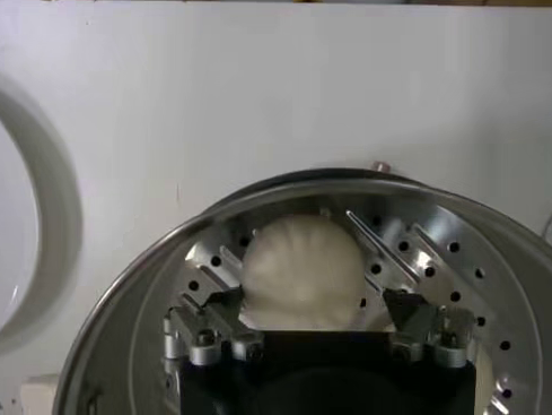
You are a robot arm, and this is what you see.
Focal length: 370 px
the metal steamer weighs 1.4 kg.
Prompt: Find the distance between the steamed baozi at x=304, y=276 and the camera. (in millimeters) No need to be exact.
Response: 199 mm

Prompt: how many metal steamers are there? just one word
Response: one

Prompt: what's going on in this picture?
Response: a black and silver gripper is over a round metal steamer with a pale bun in it, on a white table.

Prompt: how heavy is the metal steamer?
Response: it weighs 1.4 kg.

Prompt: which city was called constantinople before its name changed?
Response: istanbul used to be called constantinople.

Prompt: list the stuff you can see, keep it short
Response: metal steamer, pale buns, gripper, white round dish, white table

